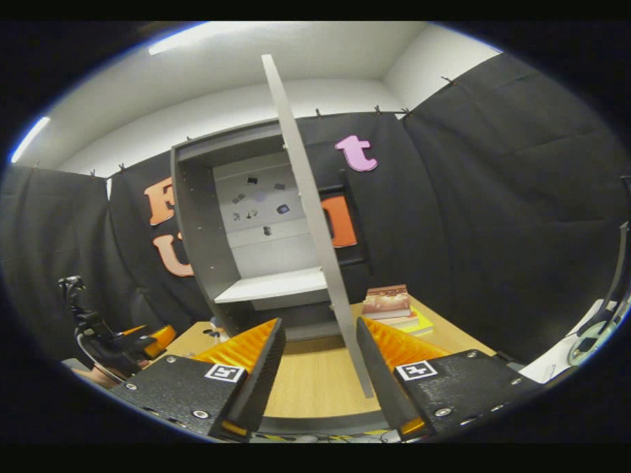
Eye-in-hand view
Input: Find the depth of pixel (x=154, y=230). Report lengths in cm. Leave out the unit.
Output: 105.6
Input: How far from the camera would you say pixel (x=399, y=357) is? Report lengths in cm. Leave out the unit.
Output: 8.9
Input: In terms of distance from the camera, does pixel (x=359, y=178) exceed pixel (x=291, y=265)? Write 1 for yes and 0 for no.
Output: 1
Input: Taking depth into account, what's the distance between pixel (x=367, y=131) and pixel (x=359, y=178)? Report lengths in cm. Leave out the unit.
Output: 38.6
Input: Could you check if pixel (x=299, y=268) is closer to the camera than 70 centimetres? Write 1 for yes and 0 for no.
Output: 0
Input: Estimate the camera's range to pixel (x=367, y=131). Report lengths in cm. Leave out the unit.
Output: 123.6
